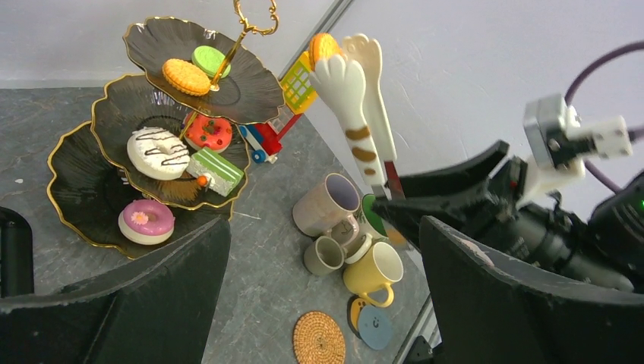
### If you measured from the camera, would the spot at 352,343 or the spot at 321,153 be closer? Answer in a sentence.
Measured from the camera, the closer of the spot at 352,343 and the spot at 321,153 is the spot at 352,343.

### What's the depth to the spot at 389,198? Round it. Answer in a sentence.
From the lens, the spot at 389,198 is about 33 cm away.

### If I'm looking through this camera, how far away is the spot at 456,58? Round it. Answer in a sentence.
From where the picture was taken, the spot at 456,58 is about 72 cm away.

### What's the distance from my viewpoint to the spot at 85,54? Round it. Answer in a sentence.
The scene depth at the spot at 85,54 is 52 cm.

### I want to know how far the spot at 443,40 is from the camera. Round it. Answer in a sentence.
Seen from the camera, the spot at 443,40 lies at a depth of 73 cm.

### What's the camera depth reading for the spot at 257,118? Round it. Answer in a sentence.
Relative to the camera, the spot at 257,118 sits at a depth of 36 cm.

